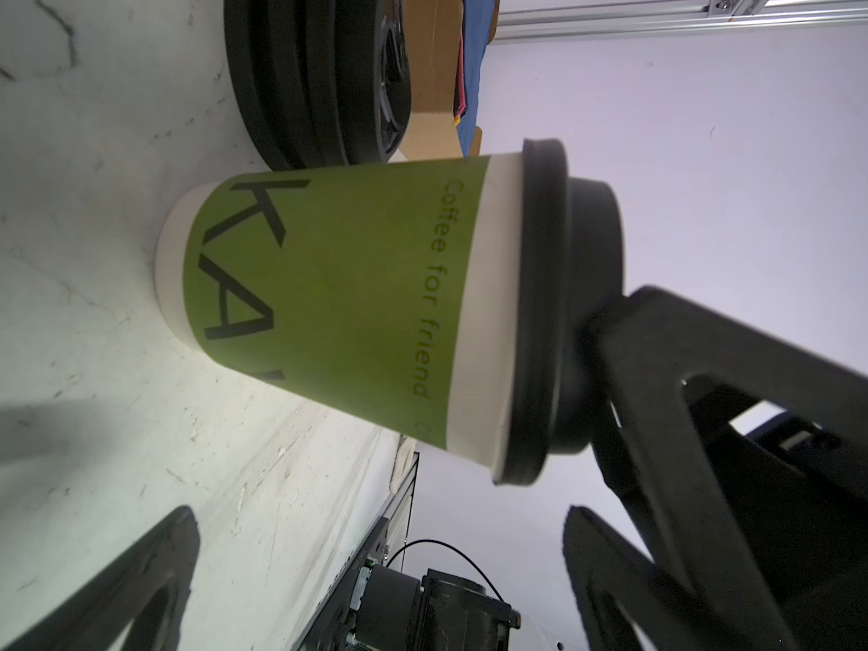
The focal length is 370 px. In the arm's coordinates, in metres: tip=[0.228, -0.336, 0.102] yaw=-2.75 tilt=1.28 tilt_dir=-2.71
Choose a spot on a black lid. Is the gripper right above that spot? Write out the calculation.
Black lid: at (573, 316)
Where the gripper would land: (137, 457)
Offset right in the picture ~ 0.012 m
Offset up in the picture ~ 0.056 m
Picture right, in the arm's axes = (cos(yaw), sin(yaw)) = (cos(-2.75), sin(-2.75)) = (-0.924, -0.382)
Picture up, in the arm's axes = (-sin(yaw), cos(yaw)) = (0.382, -0.924)
Move = offset right * picture right + offset up * picture up = 0.012 * (-0.924, -0.382) + 0.056 * (0.382, -0.924) = (0.010, -0.056) m
Goal = tip + move = (0.228, -0.336) + (0.010, -0.056) = (0.238, -0.392) m
Length of the move = sqrt(0.010**2 + (-0.056)**2) = 0.057 m
Lined up (within 0.02 m)? 0.057 >= 0.02, so no
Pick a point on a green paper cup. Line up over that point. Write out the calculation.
Green paper cup: at (337, 294)
Where the gripper would land: (137, 457)
Offset right in the picture ~ 0.013 m
Offset up in the picture ~ 0.054 m
Picture right, in the arm's axes = (cos(yaw), sin(yaw)) = (cos(-2.75), sin(-2.75)) = (-0.924, -0.382)
Picture up, in the arm's axes = (-sin(yaw), cos(yaw)) = (0.382, -0.924)
Move = offset right * picture right + offset up * picture up = 0.013 * (-0.924, -0.382) + 0.054 * (0.382, -0.924) = (0.009, -0.055) m
Goal = tip + move = (0.228, -0.336) + (0.009, -0.055) = (0.237, -0.391) m
Length of the move = sqrt(0.009**2 + (-0.055)**2) = 0.056 m
Lined up already (within 0.02 m)? 0.056 >= 0.02, so no
